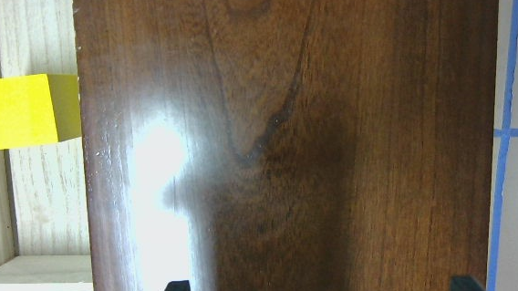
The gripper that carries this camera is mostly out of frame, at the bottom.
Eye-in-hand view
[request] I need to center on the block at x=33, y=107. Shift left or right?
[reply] Left
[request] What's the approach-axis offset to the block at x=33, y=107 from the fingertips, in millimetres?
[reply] 155 millimetres
